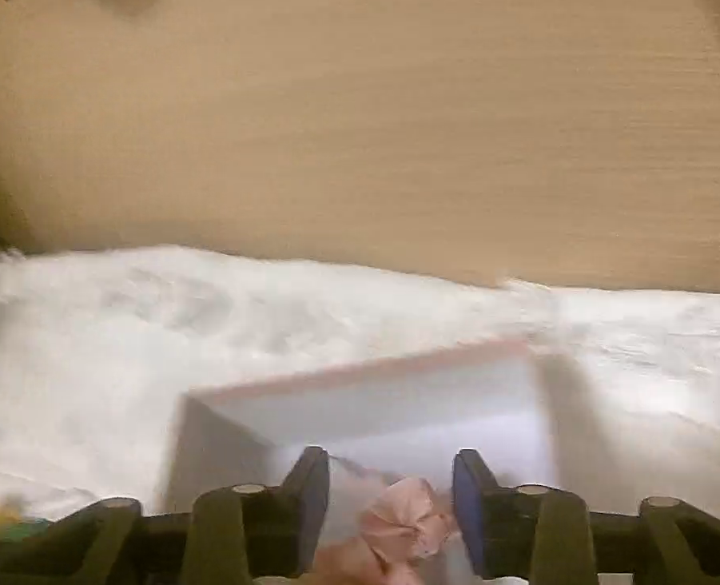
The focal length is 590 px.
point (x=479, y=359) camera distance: 30.3 centimeters
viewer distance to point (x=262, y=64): 29.2 centimeters
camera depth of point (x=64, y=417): 39.1 centimeters
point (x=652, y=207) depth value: 28.3 centimeters
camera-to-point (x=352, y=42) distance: 27.2 centimeters
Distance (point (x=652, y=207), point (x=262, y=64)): 21.8 centimeters
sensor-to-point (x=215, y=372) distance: 37.9 centimeters
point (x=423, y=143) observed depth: 30.0 centimeters
